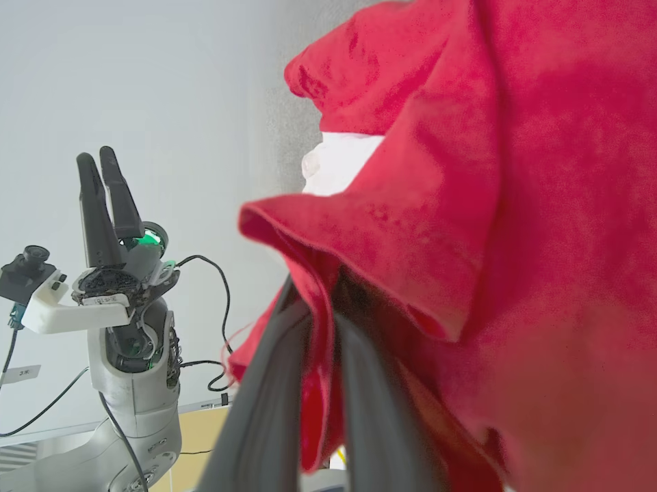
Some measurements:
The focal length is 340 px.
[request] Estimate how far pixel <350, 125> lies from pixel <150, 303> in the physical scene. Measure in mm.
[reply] 237 mm
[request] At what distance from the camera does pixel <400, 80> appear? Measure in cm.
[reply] 16 cm
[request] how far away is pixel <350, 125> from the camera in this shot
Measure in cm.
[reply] 21 cm
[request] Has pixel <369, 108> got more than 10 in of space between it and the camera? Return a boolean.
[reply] False
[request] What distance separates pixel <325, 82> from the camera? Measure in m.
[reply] 0.21 m
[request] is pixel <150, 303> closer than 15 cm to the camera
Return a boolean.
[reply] False
